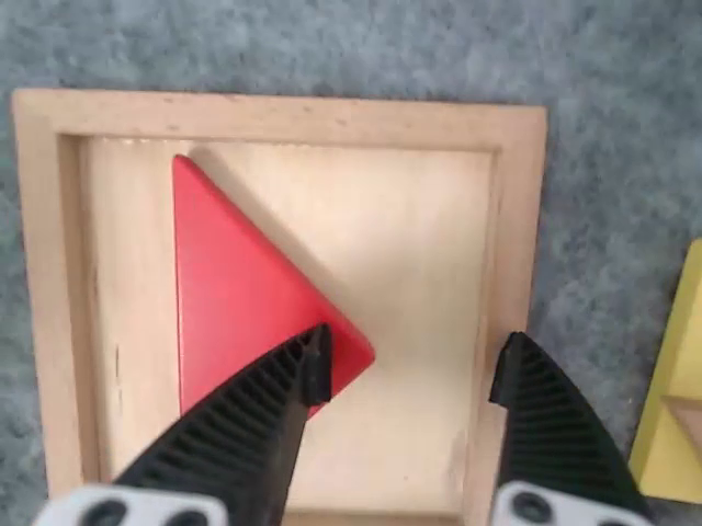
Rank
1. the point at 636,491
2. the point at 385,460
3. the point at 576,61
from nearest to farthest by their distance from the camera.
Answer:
the point at 636,491
the point at 576,61
the point at 385,460

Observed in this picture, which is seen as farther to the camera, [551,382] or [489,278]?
[489,278]

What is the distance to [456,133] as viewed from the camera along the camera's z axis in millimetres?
128

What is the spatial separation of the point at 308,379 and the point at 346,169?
5.7 cm

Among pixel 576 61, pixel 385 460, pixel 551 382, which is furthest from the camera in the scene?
pixel 385 460

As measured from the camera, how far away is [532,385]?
10.7cm

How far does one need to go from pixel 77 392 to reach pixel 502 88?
0.15m

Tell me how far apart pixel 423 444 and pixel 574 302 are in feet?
0.20

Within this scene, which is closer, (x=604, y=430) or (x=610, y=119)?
(x=604, y=430)

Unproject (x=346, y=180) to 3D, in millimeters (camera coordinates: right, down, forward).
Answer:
(-4, -23, 137)

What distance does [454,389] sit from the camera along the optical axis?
0.490ft

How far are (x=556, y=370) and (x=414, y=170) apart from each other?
63mm

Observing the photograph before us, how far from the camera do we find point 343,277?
0.14 m

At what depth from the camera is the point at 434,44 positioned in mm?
128

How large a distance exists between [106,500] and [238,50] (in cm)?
10.8

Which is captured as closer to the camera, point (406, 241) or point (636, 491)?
point (636, 491)

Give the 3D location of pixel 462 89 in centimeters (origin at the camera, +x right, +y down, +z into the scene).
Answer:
(2.7, -4.6, 13.0)

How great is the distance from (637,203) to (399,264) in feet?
0.22

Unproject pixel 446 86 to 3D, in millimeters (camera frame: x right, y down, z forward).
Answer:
(23, -47, 130)

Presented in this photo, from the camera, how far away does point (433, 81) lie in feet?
0.43

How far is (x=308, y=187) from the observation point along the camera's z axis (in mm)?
137

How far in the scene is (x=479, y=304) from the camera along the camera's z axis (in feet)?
0.47

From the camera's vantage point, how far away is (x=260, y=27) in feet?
0.42
